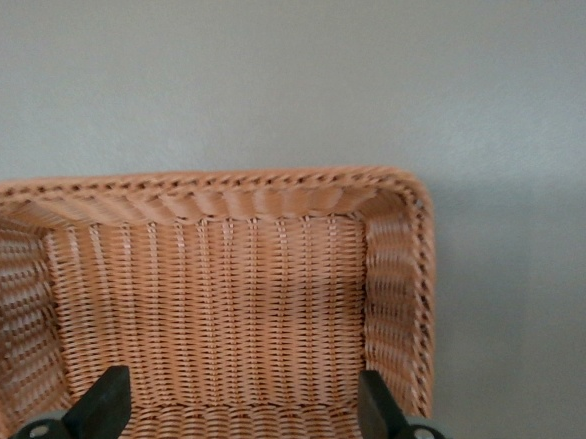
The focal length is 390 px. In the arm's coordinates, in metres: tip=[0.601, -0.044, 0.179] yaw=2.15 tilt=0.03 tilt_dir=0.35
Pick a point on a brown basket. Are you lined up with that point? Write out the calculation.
Brown basket: pixel (197, 184)
Spot straight below the gripper: (259, 291)
Error right in the image ≈ -0.039 m
Error up in the image ≈ 0.091 m
Image right, in the arm's axes = (cos(yaw), sin(yaw)) = (cos(2.15), sin(2.15)) = (-0.547, 0.837)
Image up, in the arm's axes = (-sin(yaw), cos(yaw)) = (-0.837, -0.547)
Move = error right × image right + error up × image up = -0.039 × (-0.547, 0.837) + 0.091 × (-0.837, -0.547) = (-0.055, -0.082) m
Target = tip + move = (0.601, -0.044) + (-0.055, -0.082) = (0.546, -0.126) m
Length of the move = √((-0.055)² + (-0.082)²) = 0.099 m
Lined up (within 0.02 m)? 0.099 ≥ 0.02, so no
